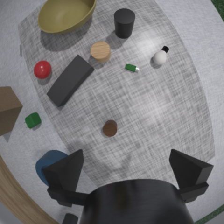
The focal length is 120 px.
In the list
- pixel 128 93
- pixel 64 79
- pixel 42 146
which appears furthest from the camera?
pixel 42 146

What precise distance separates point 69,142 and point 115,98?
0.154 m

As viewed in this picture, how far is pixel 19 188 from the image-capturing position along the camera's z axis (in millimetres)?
347

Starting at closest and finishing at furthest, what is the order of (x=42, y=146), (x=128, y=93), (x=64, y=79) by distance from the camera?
(x=64, y=79) < (x=128, y=93) < (x=42, y=146)

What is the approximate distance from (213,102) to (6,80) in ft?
1.969

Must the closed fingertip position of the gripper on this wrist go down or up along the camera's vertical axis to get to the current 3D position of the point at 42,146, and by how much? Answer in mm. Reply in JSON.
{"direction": "down", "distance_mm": 44}

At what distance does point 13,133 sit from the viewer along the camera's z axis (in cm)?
28.0

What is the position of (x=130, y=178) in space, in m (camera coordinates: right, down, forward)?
(0.046, 0.181, 0.277)

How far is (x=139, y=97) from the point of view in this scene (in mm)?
235

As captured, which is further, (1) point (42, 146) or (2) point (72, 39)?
(1) point (42, 146)

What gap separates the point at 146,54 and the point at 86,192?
0.413 meters

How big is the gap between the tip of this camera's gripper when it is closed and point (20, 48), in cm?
37.4

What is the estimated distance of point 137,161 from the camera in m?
0.264

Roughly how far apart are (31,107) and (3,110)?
7.9 cm

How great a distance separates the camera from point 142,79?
8.94 inches

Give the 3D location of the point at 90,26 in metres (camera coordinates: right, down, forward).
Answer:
(-0.052, -0.194, 0.210)

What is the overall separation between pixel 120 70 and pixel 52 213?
0.687m

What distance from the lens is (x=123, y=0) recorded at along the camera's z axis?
190 mm

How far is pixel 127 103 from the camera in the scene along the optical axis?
239 mm

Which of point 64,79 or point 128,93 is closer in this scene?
point 64,79

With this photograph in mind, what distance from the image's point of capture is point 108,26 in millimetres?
209

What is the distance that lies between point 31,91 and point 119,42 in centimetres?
24.5

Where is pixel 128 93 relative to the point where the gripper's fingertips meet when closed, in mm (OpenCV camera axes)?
(16, -90, 111)

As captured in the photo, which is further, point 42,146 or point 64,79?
point 42,146

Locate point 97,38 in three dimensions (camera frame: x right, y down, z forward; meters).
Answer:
(-0.034, -0.159, 0.216)

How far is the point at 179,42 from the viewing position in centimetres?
20.3
